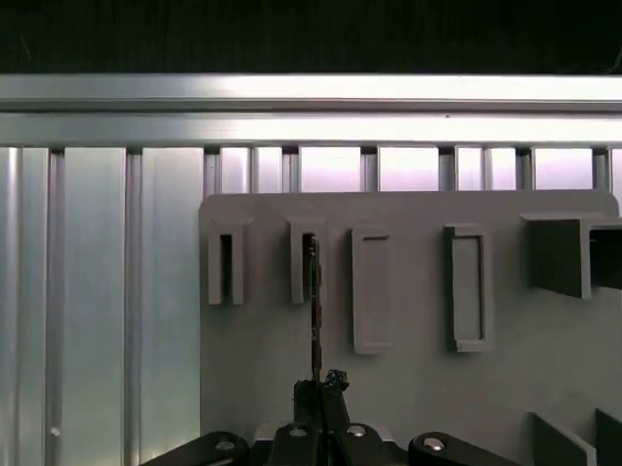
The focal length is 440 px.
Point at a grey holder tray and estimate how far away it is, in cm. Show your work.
Position in the image: (460, 336)
Endpoints: (201, 331), (621, 331)
Apparent size = 621 - 201 = 420 px
Actual size ≈ 20.7 cm
Depth = focal length × actual size / apparent size = 440 × 20.7 / 420 = 21.7 cm
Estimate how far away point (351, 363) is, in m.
0.211
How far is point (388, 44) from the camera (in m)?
1.004
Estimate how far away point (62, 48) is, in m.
0.995
